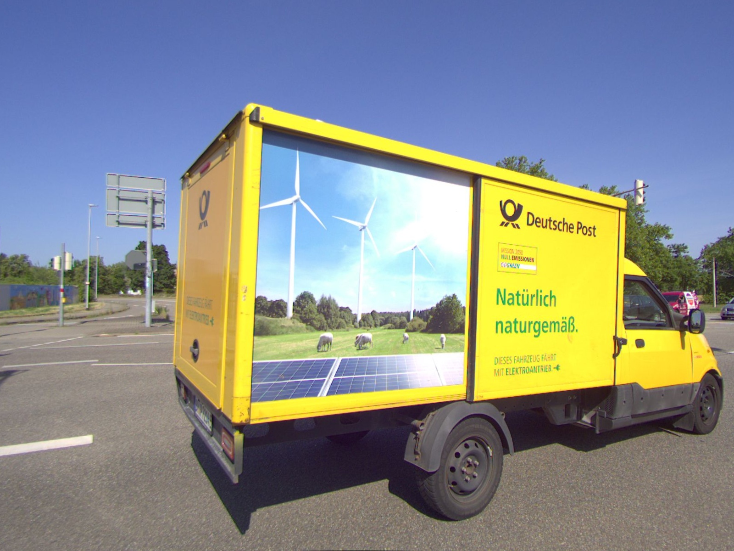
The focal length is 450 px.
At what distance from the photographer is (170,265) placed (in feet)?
6.60

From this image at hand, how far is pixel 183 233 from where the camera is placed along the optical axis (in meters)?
2.04

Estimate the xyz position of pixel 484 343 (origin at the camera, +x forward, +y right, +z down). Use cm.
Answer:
(296, 77, 42)

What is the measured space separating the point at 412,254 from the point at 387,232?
19 centimetres

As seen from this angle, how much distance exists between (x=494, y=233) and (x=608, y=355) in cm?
173

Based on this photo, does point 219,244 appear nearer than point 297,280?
Yes

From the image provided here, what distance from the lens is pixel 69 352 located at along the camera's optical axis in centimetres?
935

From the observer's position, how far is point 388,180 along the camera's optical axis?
260 cm

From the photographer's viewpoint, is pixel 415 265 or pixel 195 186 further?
pixel 415 265

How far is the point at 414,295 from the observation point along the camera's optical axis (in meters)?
2.66

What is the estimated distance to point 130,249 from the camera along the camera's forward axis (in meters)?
1.92

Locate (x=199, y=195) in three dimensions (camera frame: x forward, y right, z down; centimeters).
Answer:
(207, -77, -35)

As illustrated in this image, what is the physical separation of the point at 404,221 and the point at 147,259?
1362 millimetres

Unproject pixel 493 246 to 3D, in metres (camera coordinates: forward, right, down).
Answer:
(3.02, 0.85, -0.18)

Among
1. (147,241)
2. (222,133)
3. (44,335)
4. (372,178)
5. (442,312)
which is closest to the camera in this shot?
(147,241)

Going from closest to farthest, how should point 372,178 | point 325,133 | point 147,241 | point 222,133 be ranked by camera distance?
point 147,241, point 222,133, point 325,133, point 372,178

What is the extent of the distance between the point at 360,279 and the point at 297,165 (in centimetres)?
68

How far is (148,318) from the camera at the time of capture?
195cm

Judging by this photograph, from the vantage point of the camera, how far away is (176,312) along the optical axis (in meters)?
2.01

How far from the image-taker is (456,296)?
2.82 meters

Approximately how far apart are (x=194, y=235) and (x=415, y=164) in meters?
1.30

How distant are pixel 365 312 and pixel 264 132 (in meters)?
1.04

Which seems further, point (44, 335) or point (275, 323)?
point (44, 335)
